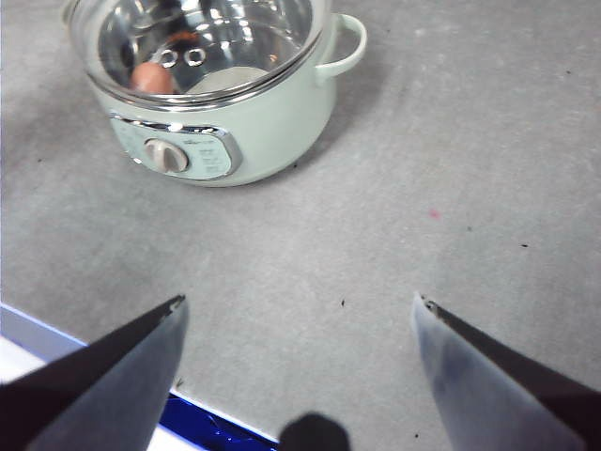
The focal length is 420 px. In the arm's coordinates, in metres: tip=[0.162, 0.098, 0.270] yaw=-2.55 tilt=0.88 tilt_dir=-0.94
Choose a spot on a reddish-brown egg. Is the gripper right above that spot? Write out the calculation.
Reddish-brown egg: pixel (151, 77)
Where the gripper would land: (319, 403)
Offset right in the picture ≈ -0.163 m
Offset up in the picture ≈ 0.290 m
Picture right, in the arm's axes = (cos(yaw), sin(yaw)) = (cos(-2.55), sin(-2.55)) = (-0.830, -0.558)
Picture up, in the arm's axes = (-sin(yaw), cos(yaw)) = (0.558, -0.830)
Move = offset right × picture right + offset up × picture up = -0.163 × (-0.830, -0.558) + 0.290 × (0.558, -0.830) = (0.297, -0.150) m
Target = tip + move = (0.162, 0.098) + (0.297, -0.150) = (0.459, -0.052) m
Distance to move = √(0.297² + (-0.150)²) = 0.333 m
Lined up (within 0.02 m)? 0.333 ≥ 0.02, so no
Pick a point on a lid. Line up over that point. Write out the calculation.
Lid: pixel (236, 38)
Where the gripper would land: (319, 403)
Offset right in the picture ≈ -0.091 m
Offset up in the picture ≈ 0.378 m
Picture right, in the arm's axes = (cos(yaw), sin(yaw)) = (cos(-2.55), sin(-2.55)) = (-0.830, -0.558)
Picture up, in the arm's axes = (-sin(yaw), cos(yaw)) = (0.558, -0.830)
Move = offset right × picture right + offset up × picture up = -0.091 × (-0.830, -0.558) + 0.378 × (0.558, -0.830) = (0.286, -0.263) m
Target = tip + move = (0.162, 0.098) + (0.286, -0.263) = (0.448, -0.165) m
Distance to move = √(0.286² + (-0.263)²) = 0.389 m
Lined up to begin with (within 0.02 m)? 0.389 ≥ 0.02, so no
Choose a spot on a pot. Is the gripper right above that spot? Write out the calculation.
Pot: pixel (273, 123)
Where the gripper would land: (319, 403)
Offset right in the picture ≈ -0.037 m
Offset up in the picture ≈ 0.220 m
Picture right, in the arm's axes = (cos(yaw), sin(yaw)) = (cos(-2.55), sin(-2.55)) = (-0.830, -0.558)
Picture up, in the arm's axes = (-sin(yaw), cos(yaw)) = (0.558, -0.830)
Move = offset right × picture right + offset up × picture up = -0.037 × (-0.830, -0.558) + 0.220 × (0.558, -0.830) = (0.153, -0.162) m
Target = tip + move = (0.162, 0.098) + (0.153, -0.162) = (0.315, -0.064) m
Distance to move = √(0.153² + (-0.162)²) = 0.223 m
Lined up (within 0.02 m)? 0.223 ≥ 0.02, so no
